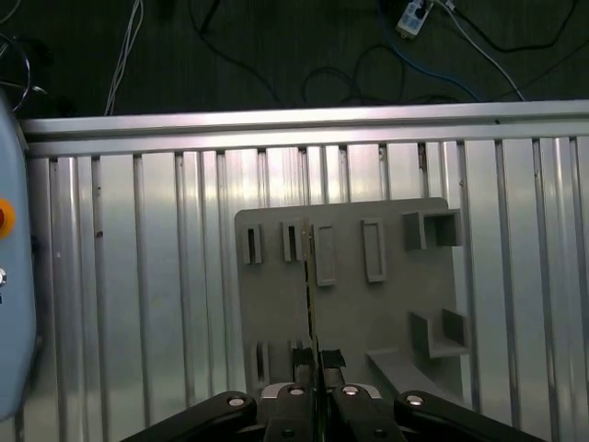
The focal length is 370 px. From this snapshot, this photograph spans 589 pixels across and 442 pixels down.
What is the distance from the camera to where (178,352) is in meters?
0.345

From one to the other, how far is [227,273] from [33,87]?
3.941 ft

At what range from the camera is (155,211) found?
0.349 metres

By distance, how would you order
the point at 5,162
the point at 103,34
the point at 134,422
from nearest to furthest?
1. the point at 5,162
2. the point at 134,422
3. the point at 103,34

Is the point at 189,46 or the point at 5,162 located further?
the point at 189,46

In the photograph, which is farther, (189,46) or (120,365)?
(189,46)

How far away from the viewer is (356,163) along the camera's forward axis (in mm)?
359

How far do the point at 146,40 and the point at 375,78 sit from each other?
78.3cm

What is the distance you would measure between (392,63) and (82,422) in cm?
128.0

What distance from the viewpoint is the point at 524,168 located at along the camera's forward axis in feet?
1.203

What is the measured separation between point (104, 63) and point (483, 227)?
4.253ft

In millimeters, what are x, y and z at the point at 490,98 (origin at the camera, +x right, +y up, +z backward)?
(679, 439, -1252)

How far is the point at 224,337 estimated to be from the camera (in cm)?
34.8

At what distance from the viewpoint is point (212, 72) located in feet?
3.973

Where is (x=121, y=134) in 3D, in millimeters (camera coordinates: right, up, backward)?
(-168, 88, -353)

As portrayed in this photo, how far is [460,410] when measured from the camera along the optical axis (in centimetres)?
10.1

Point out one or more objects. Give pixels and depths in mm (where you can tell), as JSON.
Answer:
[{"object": "grey fixture plate", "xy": [386, 314], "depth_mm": 346}, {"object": "ram", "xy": [310, 295]}]

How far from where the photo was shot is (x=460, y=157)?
1.208 ft
